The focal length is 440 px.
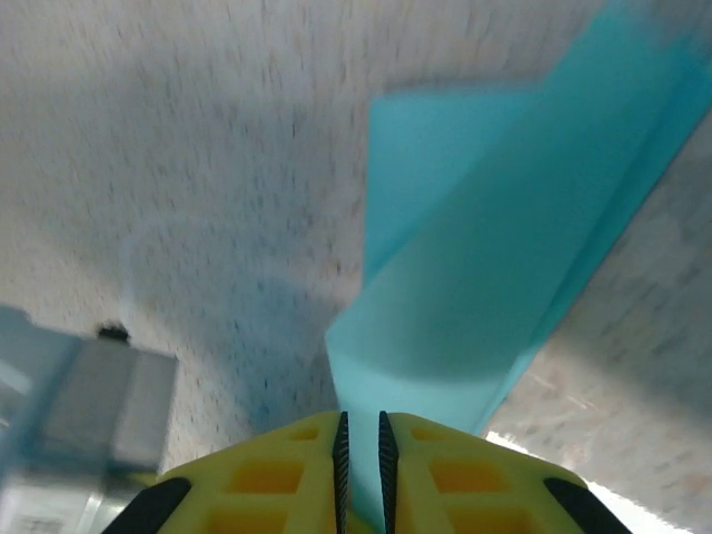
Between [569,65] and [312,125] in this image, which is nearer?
[569,65]

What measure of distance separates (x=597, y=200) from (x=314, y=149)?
9.2cm

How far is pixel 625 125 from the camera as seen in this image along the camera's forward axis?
0.092 metres

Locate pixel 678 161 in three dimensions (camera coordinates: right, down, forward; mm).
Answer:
(66, -23, 88)

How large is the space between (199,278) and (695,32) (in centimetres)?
19.6

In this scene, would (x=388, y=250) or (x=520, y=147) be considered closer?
(x=520, y=147)

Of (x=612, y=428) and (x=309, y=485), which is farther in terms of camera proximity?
(x=612, y=428)

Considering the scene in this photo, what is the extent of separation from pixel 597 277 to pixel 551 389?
31 millimetres

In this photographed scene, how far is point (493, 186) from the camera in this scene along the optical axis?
0.112 meters

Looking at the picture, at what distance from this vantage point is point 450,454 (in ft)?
0.228

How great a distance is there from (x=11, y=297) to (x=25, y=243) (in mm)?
96

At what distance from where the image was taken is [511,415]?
0.118 m

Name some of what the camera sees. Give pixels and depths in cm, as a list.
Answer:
- paper plane (478, 279): 11.8 cm

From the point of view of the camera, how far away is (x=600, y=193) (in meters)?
0.097

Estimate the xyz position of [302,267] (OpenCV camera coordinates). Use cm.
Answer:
(-2.1, -0.1, 16.3)

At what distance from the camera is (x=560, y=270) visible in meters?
0.105

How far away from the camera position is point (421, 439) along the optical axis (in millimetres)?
75

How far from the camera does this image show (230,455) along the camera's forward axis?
0.228 feet
